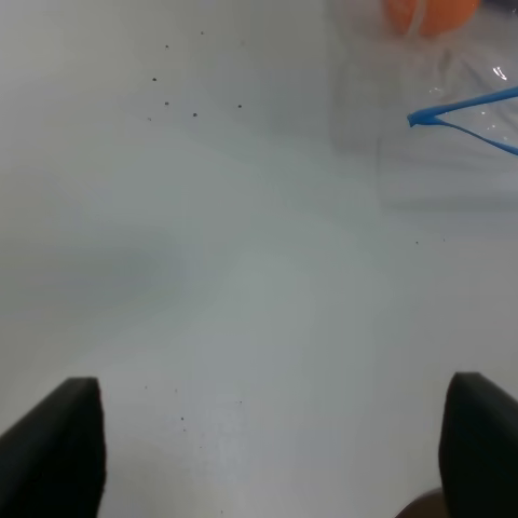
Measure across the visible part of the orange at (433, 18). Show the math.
Real size ~ 6.5 cm
Opposite edges: (387, 18), (469, 18)
Size in the image = 469 - 387 = 82 px
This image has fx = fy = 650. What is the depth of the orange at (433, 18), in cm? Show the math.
Depth = focal length * real size / size in the image = 650 * 6.5 / 82 = 51.5 cm
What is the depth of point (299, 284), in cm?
40.6
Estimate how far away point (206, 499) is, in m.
0.330
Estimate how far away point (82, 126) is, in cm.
46.0
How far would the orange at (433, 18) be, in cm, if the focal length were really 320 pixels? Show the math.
Depth = focal length * real size / size in the image = 320 * 6.5 / 82 = 25.4 cm
